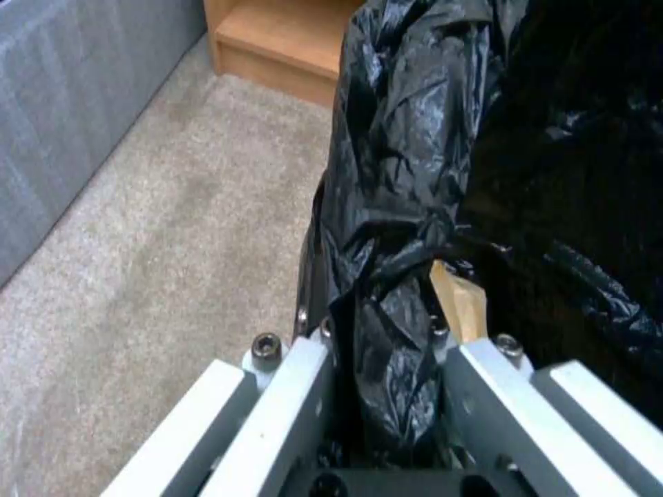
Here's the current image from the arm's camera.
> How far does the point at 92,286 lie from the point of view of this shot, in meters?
Approximately 0.423 m.
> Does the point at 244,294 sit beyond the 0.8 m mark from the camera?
nope
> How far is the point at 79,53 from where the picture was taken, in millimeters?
Close to 432 mm.
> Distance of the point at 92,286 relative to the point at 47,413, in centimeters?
About 11.8 cm apart.
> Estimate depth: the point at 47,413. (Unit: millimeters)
I'd estimate 353 mm.
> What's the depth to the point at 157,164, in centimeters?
52.3 cm.
